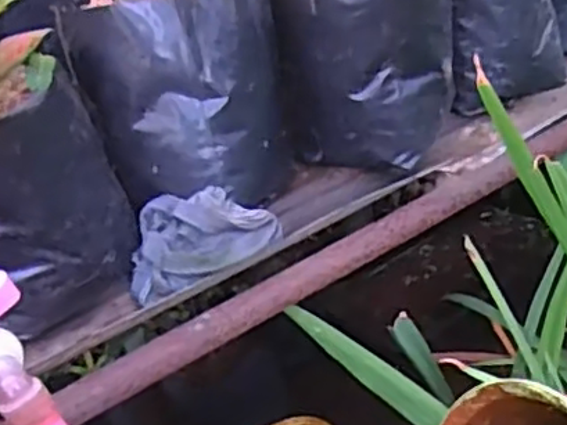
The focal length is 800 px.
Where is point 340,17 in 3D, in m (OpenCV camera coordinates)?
(0.045, -0.153, 0.632)

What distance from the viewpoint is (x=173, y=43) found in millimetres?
579

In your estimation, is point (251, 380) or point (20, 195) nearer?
point (20, 195)

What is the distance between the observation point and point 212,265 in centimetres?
58.9

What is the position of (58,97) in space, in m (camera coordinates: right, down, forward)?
(-0.140, -0.072, 0.526)

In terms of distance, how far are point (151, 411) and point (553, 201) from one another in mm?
945

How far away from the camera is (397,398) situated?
65.1cm

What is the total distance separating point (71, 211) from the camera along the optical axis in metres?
0.55

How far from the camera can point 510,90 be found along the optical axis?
29.02 inches

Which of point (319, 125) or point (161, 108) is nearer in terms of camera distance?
point (161, 108)

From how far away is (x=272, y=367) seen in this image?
1.34 m

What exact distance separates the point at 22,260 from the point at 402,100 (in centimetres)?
31.8

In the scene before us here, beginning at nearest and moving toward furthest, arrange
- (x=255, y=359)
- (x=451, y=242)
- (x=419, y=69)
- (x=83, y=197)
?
1. (x=83, y=197)
2. (x=419, y=69)
3. (x=255, y=359)
4. (x=451, y=242)

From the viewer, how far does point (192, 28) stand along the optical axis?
0.58 m

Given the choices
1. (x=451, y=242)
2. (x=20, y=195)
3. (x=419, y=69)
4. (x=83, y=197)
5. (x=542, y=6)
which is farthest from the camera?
(x=451, y=242)

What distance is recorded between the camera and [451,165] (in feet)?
2.30

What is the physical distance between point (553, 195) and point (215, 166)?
253 millimetres

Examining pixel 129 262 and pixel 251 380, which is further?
pixel 251 380

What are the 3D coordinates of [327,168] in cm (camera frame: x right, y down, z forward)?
(4.0, -3.9, 71.1)

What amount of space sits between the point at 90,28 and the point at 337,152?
0.22m

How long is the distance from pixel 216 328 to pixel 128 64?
19.6 centimetres

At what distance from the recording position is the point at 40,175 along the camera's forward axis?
20.19 inches

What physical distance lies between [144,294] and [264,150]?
14.2 cm
